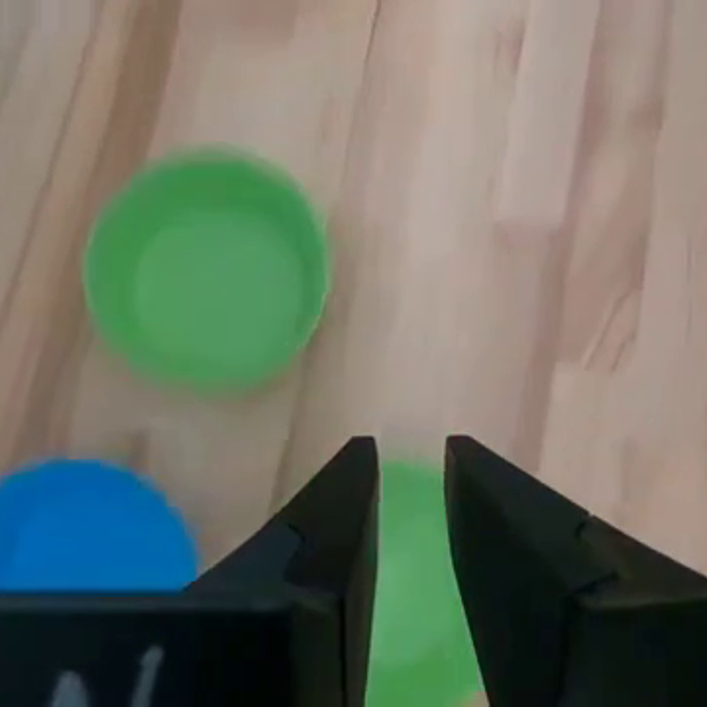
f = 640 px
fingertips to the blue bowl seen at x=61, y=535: 27.4 centimeters
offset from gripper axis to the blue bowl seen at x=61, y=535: left: 16.0 centimeters, down: 13.8 centimeters
